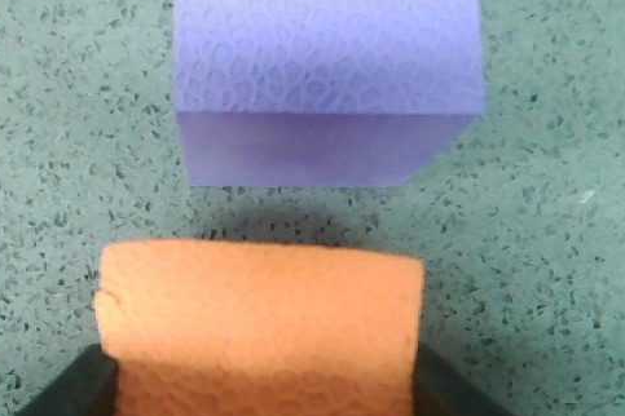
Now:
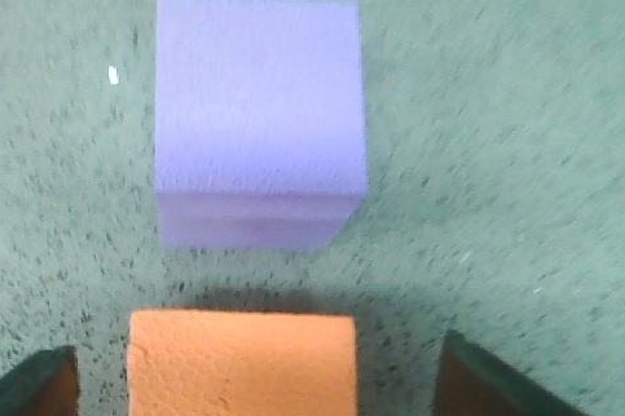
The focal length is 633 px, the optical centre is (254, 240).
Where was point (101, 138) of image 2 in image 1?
[107, 42]
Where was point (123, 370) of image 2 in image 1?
hidden
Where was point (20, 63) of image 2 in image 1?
out of view
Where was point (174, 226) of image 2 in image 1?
[202, 157]
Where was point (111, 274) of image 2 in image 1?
[123, 219]
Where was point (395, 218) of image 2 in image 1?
[492, 147]
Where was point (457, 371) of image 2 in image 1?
on the gripper
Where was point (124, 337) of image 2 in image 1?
hidden
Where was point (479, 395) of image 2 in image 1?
on the gripper
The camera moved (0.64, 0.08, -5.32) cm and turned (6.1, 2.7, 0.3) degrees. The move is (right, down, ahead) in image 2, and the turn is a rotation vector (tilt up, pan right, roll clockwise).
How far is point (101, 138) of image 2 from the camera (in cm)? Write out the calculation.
Match in image 1: (107, 42)
Lens distortion: small
Without the rotation = (107, 42) rotated by (-6.1, -2.7, -0.3) degrees = (79, 113)
Disparity in y = 113 − 138 = -25 px
Pixels from centre = 113 − 240 = -127 px
Depth = (focal length × move down − pixels from centre × move ahead) / disparity = (633 × 0.08 − (-127) × (-5.32)) / (-25) = (50.64 − 675.64) / (-25) = -625 / (-25) = 25.0 cm
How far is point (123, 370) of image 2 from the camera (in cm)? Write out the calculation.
Match in image 1: hidden, so can't triangulate
Depth by eye ≈ 22.0 cm
